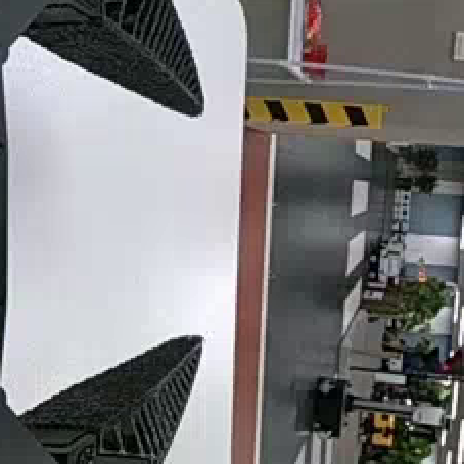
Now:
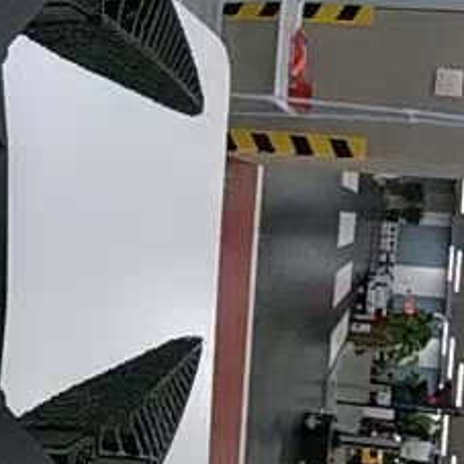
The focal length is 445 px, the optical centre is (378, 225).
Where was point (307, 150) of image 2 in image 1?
[321, 118]
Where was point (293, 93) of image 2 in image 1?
[307, 58]
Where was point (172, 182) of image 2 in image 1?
[189, 157]
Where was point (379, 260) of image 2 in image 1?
[391, 229]
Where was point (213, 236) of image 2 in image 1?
[232, 212]
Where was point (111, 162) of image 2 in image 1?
[124, 136]
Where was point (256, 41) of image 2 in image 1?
[268, 4]
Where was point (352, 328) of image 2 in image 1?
[365, 295]
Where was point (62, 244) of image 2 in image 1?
[74, 226]
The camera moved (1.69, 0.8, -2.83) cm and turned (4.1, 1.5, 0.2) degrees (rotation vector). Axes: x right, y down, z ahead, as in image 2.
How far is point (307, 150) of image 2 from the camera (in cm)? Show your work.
Match in image 1: (321, 118)
Lens distortion: small
Without the rotation = (321, 118) rotated by (-4.1, -1.5, -0.2) degrees = (310, 151)
Disparity in x = 310 - 307 = 3 px, too small to triangulate
Estimated depth ≈ 211.1 cm
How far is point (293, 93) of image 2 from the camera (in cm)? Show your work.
Match in image 1: (307, 58)
Lens distortion: small
Without the rotation = (307, 58) rotated by (-4.1, -1.5, -0.2) degrees = (296, 93)
Disparity in x = 296 - 293 = 3 px, too small to triangulate
Estimated depth ≈ 193.2 cm
